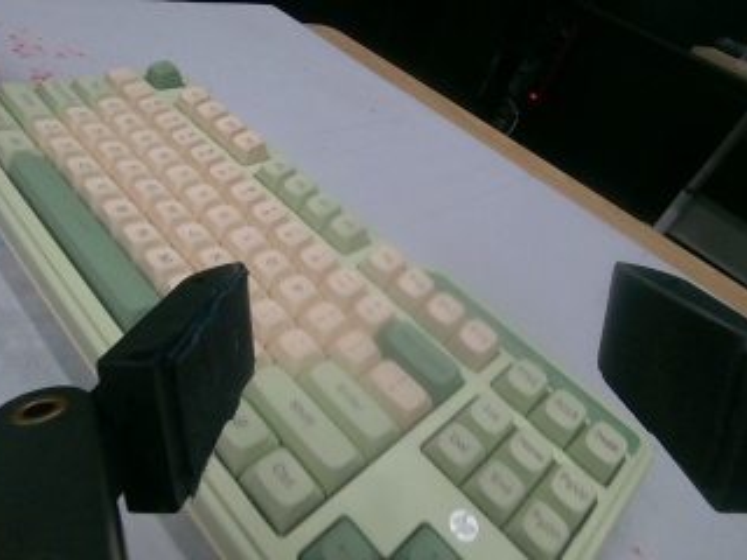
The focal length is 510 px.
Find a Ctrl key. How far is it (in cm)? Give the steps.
Location: (278, 484)
Opposite edges: (260, 460), (302, 516)
Size in the image = √((302 - 260)² + (516 - 460)²) = 70 px
True size ≈ 2.1 cm
Distance = focal length · true size / size in the image = 510 · 2.1 / 70 = 15.3 cm
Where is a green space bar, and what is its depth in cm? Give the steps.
Location: (117, 283)
Opposite edges: (64, 249), (99, 222)
Size in the image = √((99 - 64)² + (249 - 222)²) = 44 px
True size ≈ 1.8 cm
Distance = focal length · true size / size in the image = 510 · 1.8 / 44 = 20.9 cm
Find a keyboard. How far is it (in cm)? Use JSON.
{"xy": [419, 444], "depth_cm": 18.5}
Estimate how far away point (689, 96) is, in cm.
146.1
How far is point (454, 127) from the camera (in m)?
0.493
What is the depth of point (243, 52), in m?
0.482
